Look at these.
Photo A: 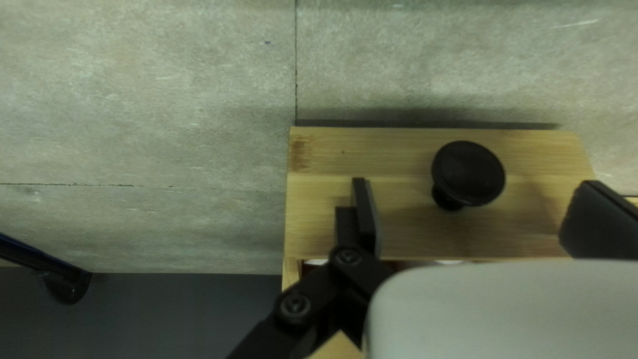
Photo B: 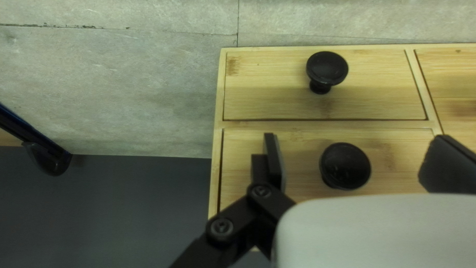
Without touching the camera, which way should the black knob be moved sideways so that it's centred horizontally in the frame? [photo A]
left
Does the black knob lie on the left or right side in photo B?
right
